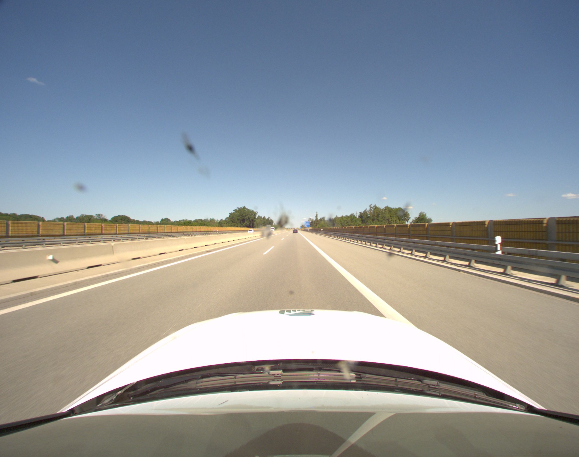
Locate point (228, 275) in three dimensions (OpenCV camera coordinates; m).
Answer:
(-2.17, 1.60, 7.26)

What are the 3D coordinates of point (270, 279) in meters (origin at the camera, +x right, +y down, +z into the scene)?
(-0.69, 1.56, 6.53)

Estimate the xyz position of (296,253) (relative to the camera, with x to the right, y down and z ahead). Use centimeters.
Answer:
(18, 162, 1338)

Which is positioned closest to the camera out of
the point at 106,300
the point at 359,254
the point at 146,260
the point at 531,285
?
the point at 106,300

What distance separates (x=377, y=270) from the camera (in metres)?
7.71

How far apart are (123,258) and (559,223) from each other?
1544 centimetres

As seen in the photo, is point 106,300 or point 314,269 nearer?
point 106,300

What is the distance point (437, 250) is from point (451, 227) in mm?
2063

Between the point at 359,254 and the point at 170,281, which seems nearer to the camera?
the point at 170,281

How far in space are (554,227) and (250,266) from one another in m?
10.00

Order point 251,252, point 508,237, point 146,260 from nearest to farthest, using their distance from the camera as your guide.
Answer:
point 508,237 → point 146,260 → point 251,252

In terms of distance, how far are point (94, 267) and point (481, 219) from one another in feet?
49.7

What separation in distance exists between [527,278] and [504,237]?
8.95ft

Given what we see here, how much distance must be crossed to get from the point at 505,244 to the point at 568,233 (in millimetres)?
1876

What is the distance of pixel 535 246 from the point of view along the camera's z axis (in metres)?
6.95

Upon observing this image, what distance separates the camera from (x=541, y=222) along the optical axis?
6.81 metres

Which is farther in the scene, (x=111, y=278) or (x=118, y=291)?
(x=111, y=278)

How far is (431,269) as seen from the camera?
25.7ft

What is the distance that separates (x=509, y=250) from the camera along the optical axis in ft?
21.6

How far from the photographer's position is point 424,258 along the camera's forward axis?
9.93 meters

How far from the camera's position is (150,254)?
11083 millimetres

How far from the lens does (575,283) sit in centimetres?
533

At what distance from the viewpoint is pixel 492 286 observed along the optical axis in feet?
18.0
